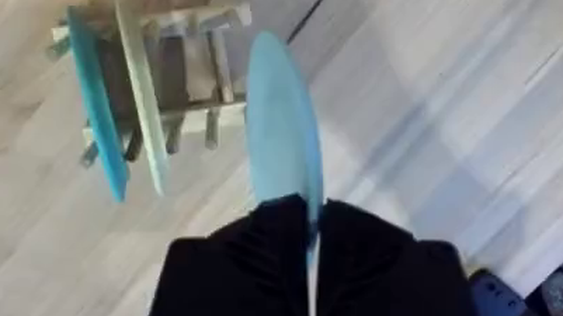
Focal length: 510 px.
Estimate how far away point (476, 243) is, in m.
0.470
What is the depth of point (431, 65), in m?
0.395
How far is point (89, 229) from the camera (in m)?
0.395
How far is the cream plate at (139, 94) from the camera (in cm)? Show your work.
True size ≈ 9.9 cm
Edge pixels: (126, 6), (163, 193)
Apparent size = √((163 - 126)² + (193 - 6)²) = 191 px
Distance = focal length · true size / apparent size = 510 · 9.9 / 191 = 26.4 cm
